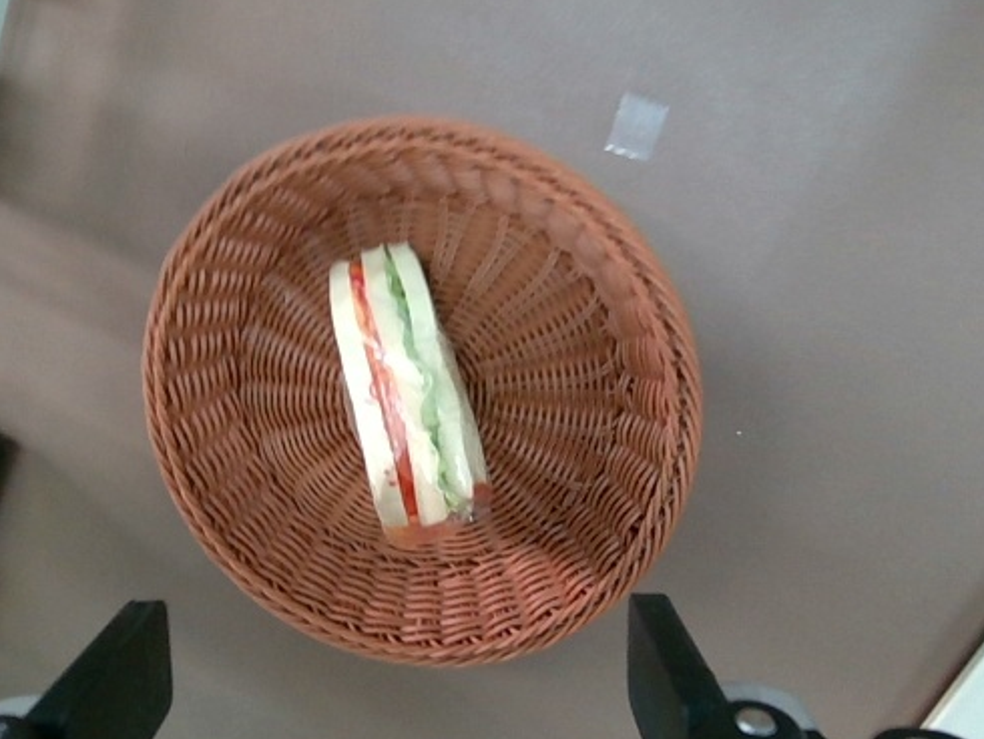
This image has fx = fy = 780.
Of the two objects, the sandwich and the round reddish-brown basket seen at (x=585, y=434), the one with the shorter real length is the sandwich.
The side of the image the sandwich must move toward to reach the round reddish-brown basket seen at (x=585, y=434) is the right.
